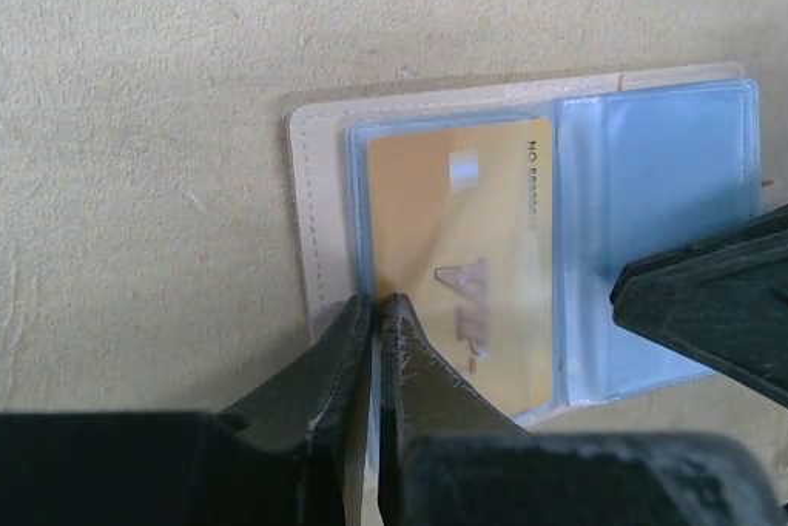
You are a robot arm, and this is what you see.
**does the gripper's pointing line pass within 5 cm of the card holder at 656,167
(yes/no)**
No

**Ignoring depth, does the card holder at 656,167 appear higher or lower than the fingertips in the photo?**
Higher

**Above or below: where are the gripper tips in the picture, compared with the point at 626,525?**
Above

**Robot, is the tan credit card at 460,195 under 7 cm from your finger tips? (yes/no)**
Yes

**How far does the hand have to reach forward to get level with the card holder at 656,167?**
4.8 cm

